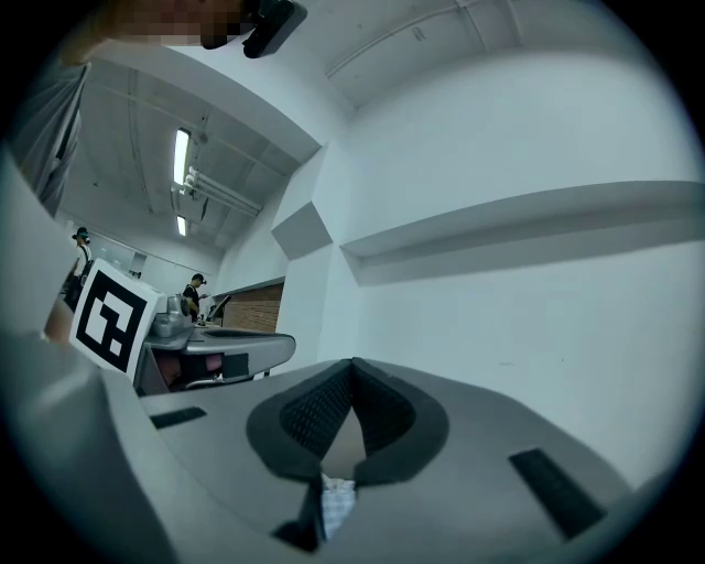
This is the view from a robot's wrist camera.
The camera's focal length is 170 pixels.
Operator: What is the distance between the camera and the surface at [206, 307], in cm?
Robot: 379.6 centimetres
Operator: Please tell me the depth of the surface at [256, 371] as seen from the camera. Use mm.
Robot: 122 millimetres
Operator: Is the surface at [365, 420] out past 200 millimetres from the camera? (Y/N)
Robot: N
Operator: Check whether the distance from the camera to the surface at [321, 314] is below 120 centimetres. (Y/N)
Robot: Y
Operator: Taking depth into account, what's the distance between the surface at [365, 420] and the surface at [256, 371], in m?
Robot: 0.098 metres
